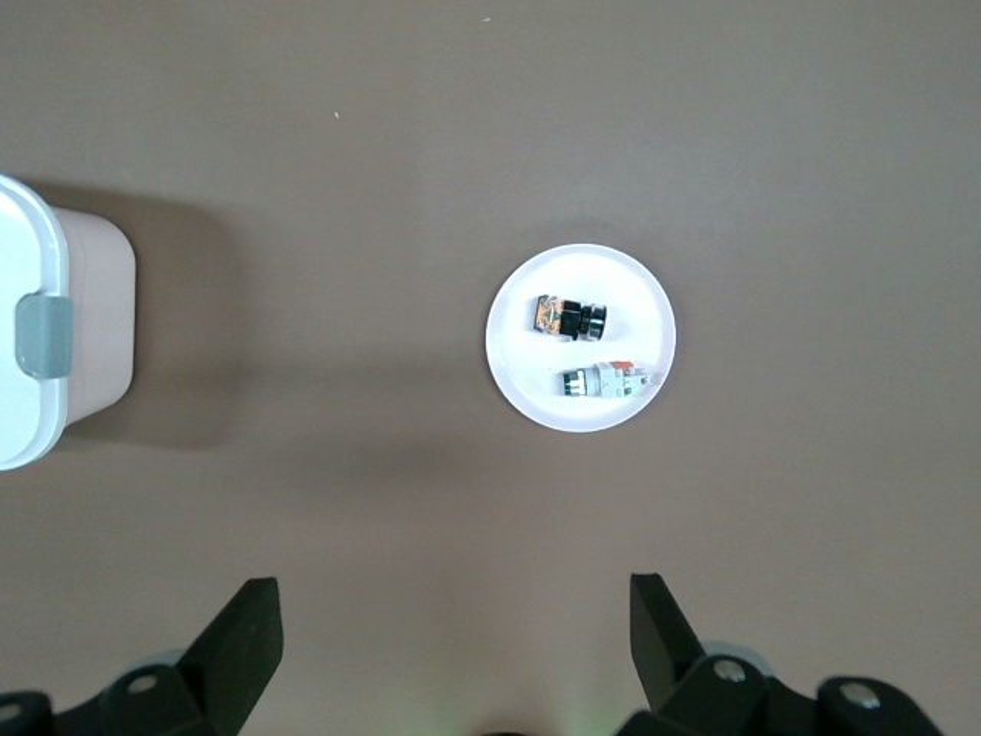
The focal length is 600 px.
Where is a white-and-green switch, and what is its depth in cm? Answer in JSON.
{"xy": [609, 381], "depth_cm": 56.6}
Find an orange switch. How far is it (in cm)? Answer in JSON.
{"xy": [569, 319], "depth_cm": 56.5}
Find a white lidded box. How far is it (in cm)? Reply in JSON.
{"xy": [31, 347], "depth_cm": 44.9}
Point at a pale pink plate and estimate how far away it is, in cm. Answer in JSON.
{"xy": [520, 368], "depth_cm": 60.1}
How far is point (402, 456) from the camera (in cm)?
62.3
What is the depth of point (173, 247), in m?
0.59
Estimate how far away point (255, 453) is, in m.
0.63
